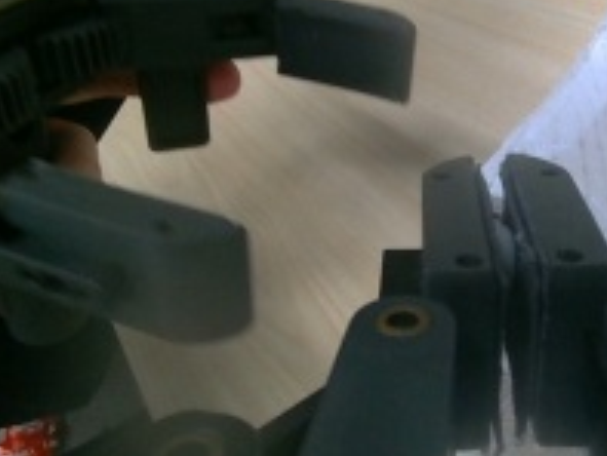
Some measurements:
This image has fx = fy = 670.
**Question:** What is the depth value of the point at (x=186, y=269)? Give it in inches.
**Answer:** About 4.3 in from the camera.

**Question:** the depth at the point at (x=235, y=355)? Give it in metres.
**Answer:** The depth is 0.263 m.

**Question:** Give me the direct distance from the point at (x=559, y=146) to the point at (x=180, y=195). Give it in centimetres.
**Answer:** The distance is about 20.9 cm.

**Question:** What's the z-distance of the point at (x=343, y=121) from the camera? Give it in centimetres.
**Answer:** Roughly 25.8 cm from the viewpoint.

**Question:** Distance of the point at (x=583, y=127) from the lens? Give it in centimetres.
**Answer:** About 16.6 cm.

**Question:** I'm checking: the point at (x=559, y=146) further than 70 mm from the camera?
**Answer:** yes

